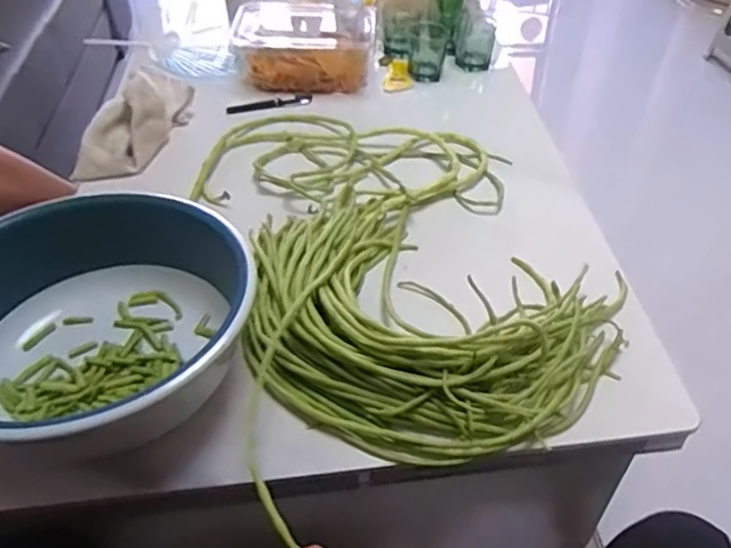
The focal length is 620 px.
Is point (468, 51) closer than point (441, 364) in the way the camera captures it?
No

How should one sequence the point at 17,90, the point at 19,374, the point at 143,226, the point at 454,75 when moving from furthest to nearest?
the point at 17,90
the point at 454,75
the point at 143,226
the point at 19,374

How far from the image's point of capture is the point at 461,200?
0.864 metres

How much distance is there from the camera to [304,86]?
3.508 ft

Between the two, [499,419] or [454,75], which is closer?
[499,419]

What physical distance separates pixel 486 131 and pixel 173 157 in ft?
2.297

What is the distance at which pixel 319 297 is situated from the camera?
2.160 feet

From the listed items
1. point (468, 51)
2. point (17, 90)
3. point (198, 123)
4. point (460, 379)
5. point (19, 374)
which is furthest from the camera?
point (17, 90)

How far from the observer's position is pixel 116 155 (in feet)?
3.021

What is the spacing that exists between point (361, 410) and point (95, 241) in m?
0.362

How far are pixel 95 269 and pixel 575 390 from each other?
0.547 meters

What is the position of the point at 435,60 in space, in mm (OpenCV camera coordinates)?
(128, -372, 1101)

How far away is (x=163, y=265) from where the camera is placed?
0.801 metres

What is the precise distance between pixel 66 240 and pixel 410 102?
803mm

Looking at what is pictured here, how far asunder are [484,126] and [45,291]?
3.158 ft

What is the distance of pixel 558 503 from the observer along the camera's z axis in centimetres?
78.5

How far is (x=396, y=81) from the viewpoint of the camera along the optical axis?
3.626ft

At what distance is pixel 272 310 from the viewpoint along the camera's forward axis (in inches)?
27.49

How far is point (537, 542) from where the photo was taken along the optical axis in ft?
2.613

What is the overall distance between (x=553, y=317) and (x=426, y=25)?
67.9cm

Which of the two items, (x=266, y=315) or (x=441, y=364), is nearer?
(x=441, y=364)

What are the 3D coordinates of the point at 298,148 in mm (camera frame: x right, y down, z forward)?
(-96, -189, 970)

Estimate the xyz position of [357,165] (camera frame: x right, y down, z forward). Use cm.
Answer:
(-0.7, -15.8, 92.5)
